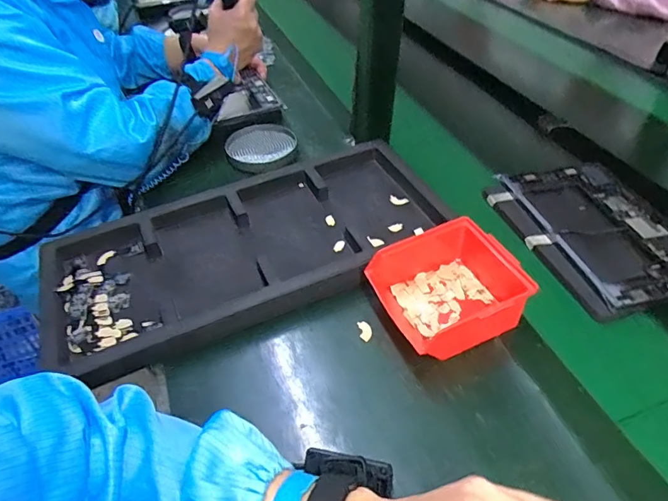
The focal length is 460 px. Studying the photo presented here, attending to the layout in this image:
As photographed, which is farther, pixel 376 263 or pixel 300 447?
pixel 376 263

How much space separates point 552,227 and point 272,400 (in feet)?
1.376

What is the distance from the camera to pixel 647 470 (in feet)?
1.241

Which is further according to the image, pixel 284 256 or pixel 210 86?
pixel 210 86

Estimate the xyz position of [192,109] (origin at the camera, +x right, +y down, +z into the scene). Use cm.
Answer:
(-22.8, -22.7, 72.7)

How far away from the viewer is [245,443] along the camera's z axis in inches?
13.30

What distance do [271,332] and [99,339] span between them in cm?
18.4

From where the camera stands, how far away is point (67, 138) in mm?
596

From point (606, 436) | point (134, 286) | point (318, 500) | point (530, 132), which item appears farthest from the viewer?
point (530, 132)

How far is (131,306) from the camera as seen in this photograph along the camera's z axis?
514 millimetres

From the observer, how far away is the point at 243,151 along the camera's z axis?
29.37 inches

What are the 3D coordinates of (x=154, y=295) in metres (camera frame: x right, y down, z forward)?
(-0.208, 0.052, 0.525)

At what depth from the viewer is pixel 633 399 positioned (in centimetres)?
44.3

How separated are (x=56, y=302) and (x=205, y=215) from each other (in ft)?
0.686

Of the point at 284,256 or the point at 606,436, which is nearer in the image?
the point at 606,436

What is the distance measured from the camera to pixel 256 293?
1.639 feet

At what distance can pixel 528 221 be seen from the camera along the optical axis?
61.2 centimetres

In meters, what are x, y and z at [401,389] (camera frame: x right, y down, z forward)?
(0.066, 0.137, 0.448)

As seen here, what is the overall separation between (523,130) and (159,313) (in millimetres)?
695

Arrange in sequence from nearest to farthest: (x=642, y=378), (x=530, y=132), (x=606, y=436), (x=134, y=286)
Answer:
(x=606, y=436) → (x=642, y=378) → (x=134, y=286) → (x=530, y=132)

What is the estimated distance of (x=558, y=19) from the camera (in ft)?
4.363

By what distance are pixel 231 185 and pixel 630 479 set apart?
54.7cm

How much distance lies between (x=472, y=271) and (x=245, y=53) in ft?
1.825
